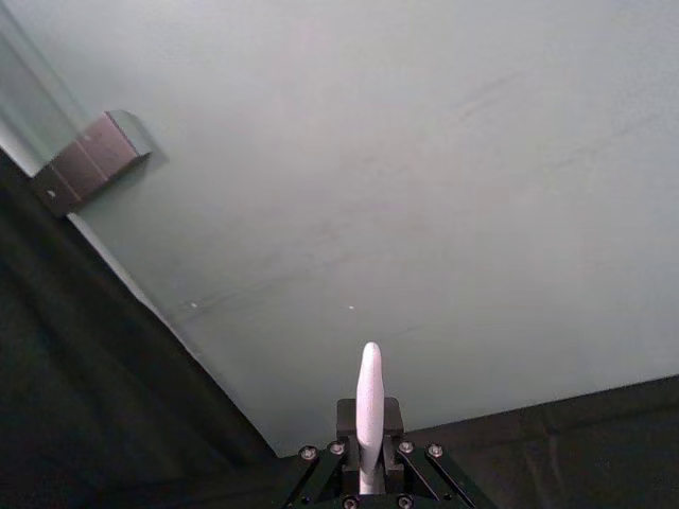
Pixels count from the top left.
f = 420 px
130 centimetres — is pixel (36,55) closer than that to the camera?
Yes

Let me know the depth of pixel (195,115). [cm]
I'd say 71.0 centimetres.

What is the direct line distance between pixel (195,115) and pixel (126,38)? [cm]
Straight line: 15.7 centimetres.

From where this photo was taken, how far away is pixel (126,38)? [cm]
67.5 centimetres from the camera.

